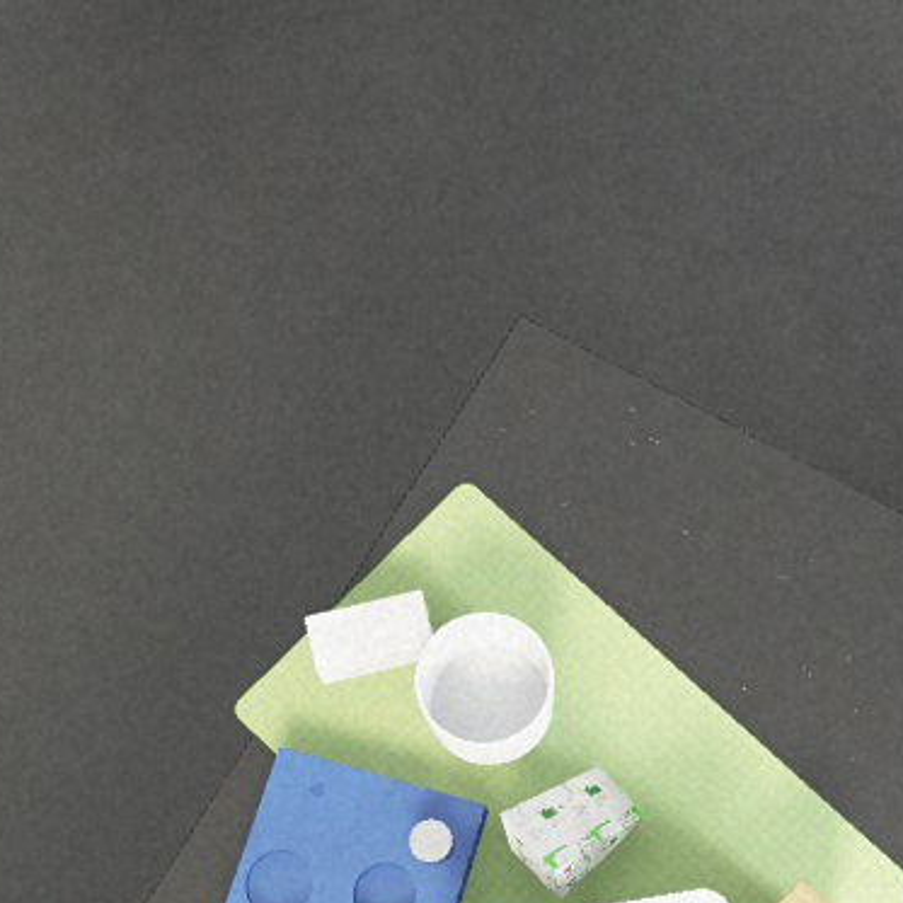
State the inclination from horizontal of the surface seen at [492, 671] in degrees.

0

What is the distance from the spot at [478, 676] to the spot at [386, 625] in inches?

3

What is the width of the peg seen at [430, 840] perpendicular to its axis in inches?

1

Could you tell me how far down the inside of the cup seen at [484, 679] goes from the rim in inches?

3

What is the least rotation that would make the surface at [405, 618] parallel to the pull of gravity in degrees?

90

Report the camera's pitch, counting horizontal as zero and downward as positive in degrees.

68

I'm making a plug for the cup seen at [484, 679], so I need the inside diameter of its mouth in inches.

3

